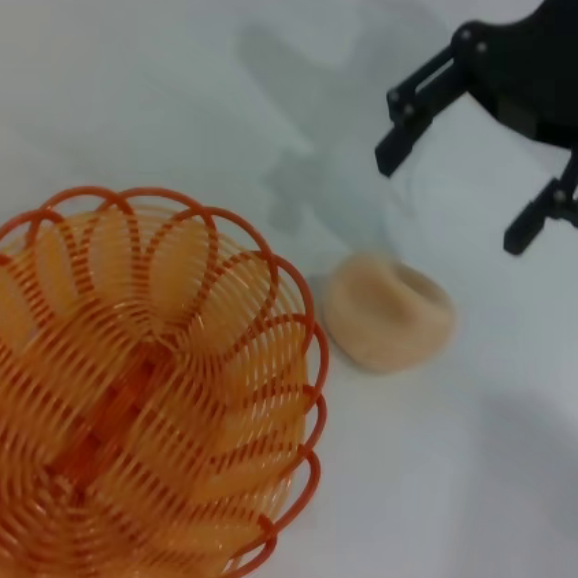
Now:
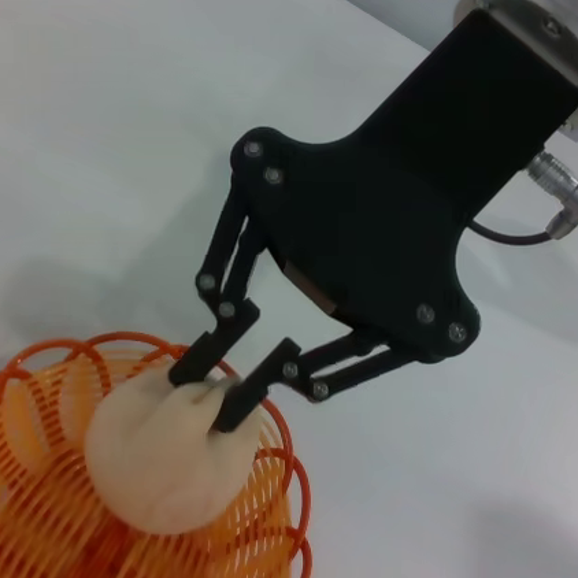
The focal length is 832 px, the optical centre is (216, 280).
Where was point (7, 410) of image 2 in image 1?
[39, 251]
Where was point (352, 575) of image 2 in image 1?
[360, 443]
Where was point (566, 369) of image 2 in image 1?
out of view
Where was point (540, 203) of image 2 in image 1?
hidden
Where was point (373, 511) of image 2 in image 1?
[384, 388]
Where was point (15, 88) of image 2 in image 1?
out of view
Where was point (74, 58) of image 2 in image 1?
out of view
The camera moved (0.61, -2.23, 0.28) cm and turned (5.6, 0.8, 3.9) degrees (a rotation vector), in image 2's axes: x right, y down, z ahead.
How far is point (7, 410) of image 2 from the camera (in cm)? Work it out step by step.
Same point in image 1: (39, 251)
Lens distortion: small
With the camera's turn undone = (39, 251) rotated by (-5.6, -0.8, -3.9) degrees = (28, 345)
Disparity in y = 345 - 410 = -65 px
Pixels from centre = 345 - 280 = 65 px
Depth = (focal length × move down - pixels from centre × move ahead) / disparity = (832 × (-2.23) - 65 × 0.28) / (-65) = (-1855.36 - 18.2) / (-65) = -1873.56 / (-65) = 28.8 cm
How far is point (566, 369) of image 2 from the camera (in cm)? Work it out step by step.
Same point in image 1: out of view, so can't triangulate
Depth by eye ≈ 53.4 cm
